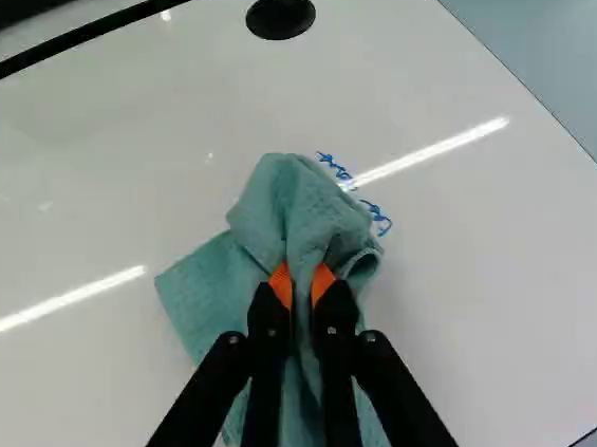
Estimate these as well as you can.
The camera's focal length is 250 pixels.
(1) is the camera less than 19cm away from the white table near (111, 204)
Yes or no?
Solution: no
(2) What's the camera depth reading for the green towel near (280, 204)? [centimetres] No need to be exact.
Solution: Looks like 16cm.
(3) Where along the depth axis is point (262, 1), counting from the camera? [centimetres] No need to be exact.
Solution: Maybe 34cm.
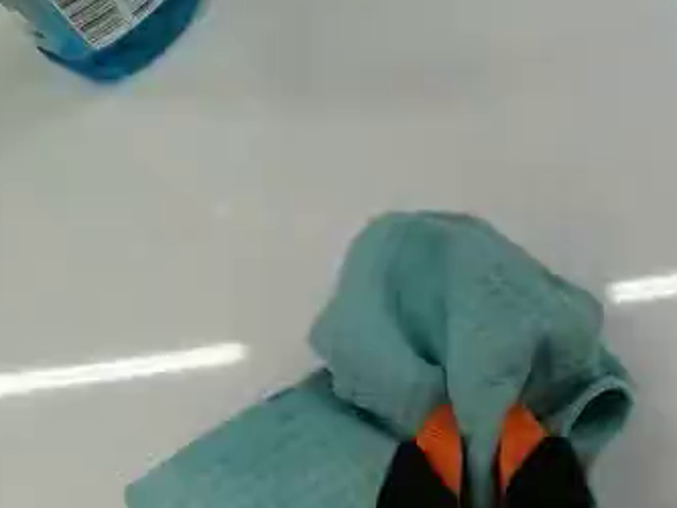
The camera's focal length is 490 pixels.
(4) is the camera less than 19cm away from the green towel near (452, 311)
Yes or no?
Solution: yes
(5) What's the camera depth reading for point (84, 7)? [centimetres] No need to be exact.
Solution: Looks like 34cm.
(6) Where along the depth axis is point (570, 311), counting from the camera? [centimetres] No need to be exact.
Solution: Maybe 14cm.
